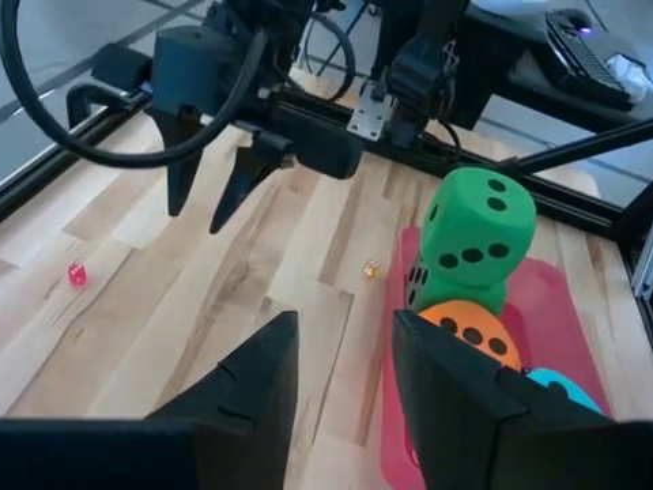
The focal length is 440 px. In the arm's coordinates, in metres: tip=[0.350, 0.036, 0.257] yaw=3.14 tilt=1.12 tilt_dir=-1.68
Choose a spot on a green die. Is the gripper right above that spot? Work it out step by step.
Green die: pixel (478, 233)
Going straight down, the gripper lands: below the image
Gap right in the image ~ 0.157 m
Gap up in the image ~ 0.191 m
Image right, in the arm's axes = (cos(yaw), sin(yaw)) = (cos(3.14), sin(3.14)) = (-1.000, 0.002)
Image up, in the arm's axes = (-sin(yaw), cos(yaw)) = (-0.002, -1.000)
Move = gap right * image right + gap up * image up = 0.157 * (-1.000, 0.002) + 0.191 * (-0.002, -1.000) = (-0.157, -0.191) m
Goal = tip + move = (0.350, 0.036) + (-0.157, -0.191) = (0.193, -0.155) m
Distance to move = sqrt((-0.157)**2 + (-0.191)**2) = 0.247 m
Lined up (within 0.02 m)? 0.247 >= 0.02, so no
